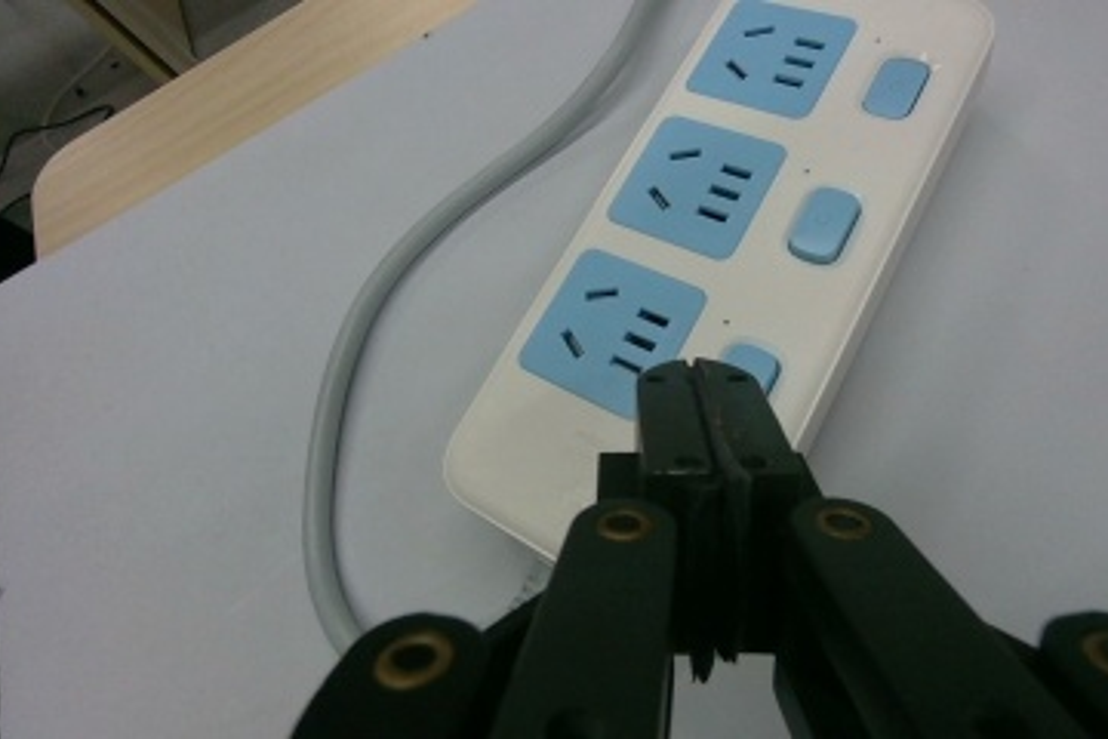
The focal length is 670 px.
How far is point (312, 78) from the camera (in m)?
0.294
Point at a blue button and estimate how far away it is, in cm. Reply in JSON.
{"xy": [829, 214], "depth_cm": 14.9}
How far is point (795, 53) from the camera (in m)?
0.170
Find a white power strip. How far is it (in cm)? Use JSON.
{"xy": [734, 250], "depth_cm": 15.3}
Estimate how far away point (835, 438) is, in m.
0.161
